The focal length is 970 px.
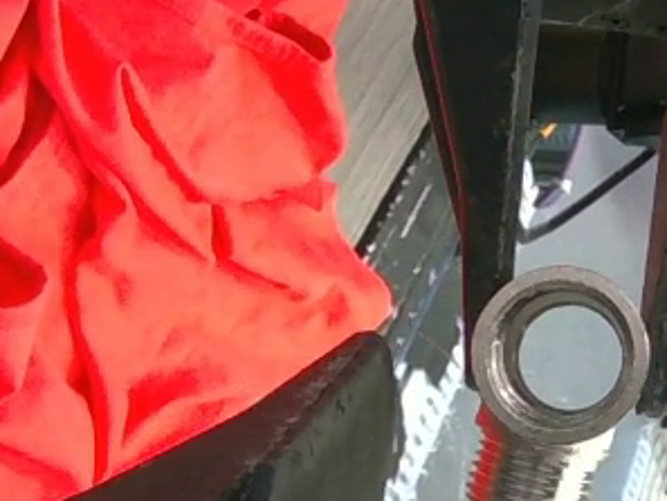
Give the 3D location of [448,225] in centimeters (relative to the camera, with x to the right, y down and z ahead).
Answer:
(6.6, -1.4, 55.5)

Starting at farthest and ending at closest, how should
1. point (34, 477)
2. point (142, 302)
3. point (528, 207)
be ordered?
point (528, 207)
point (142, 302)
point (34, 477)

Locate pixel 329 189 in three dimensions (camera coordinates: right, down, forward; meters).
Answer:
(0.000, -0.027, 0.444)

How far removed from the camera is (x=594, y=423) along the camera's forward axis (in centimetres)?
13.4

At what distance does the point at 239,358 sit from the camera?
0.41 metres

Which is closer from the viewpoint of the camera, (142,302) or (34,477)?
(34,477)

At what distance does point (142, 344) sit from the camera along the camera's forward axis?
36.4 cm

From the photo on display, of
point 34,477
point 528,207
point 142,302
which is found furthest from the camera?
point 528,207

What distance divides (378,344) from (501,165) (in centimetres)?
3.3

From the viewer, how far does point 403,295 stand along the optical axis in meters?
0.52

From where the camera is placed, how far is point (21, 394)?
31.0 centimetres

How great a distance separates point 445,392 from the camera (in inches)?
22.25

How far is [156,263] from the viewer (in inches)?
13.97

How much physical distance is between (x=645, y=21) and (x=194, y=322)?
253 mm

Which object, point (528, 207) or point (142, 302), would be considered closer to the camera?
point (142, 302)

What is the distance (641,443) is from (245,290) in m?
0.59

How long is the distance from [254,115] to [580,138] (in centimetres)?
38.7

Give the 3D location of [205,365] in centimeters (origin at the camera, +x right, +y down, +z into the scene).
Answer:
(-4.5, 4.3, 39.3)

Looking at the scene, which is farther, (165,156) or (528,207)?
(528,207)

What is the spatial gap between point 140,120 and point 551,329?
0.20 metres

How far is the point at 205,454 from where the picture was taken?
3.95 inches

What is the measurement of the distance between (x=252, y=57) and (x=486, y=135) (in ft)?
0.72

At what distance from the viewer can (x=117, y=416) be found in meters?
0.35
